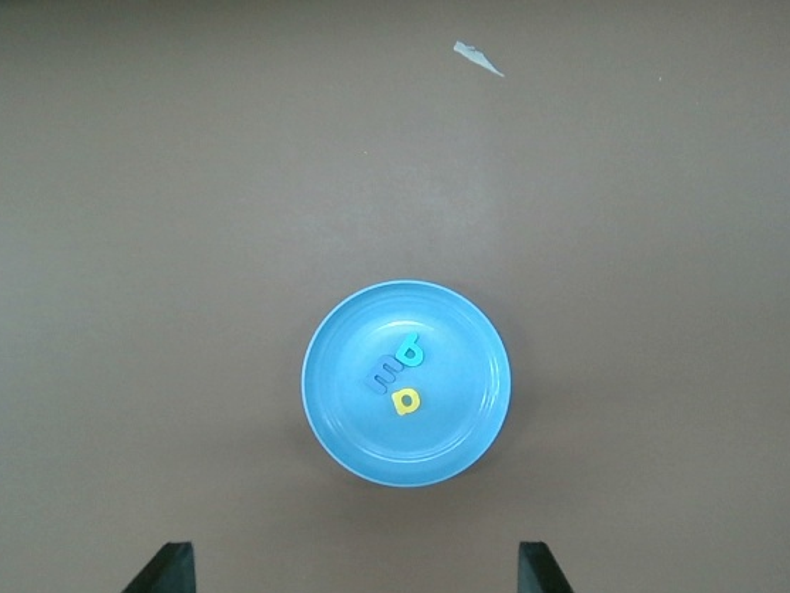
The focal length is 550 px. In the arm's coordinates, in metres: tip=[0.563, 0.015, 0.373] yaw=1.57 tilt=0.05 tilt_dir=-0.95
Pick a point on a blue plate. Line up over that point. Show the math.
Blue plate: pixel (406, 382)
Where the gripper would land: (397, 366)
Offset right in the picture: about 0.008 m
Offset up in the picture: about -0.017 m
Picture right, in the arm's axes = (cos(yaw), sin(yaw)) = (cos(1.57), sin(1.57)) = (0.001, 1.000)
Picture up, in the arm's axes = (-sin(yaw), cos(yaw)) = (-1.000, 0.001)
Move = offset right * picture right + offset up * picture up = 0.008 * (0.001, 1.000) + (-0.017) * (-1.000, 0.001) = (0.017, 0.008) m
Target = tip + move = (0.563, 0.015) + (0.017, 0.008) = (0.580, 0.023) m
Length of the move = sqrt(0.017^2 + 0.008^2) = 0.019 m
Lined up to begin with (within 0.02 m)? 0.019 < 0.02, so yes
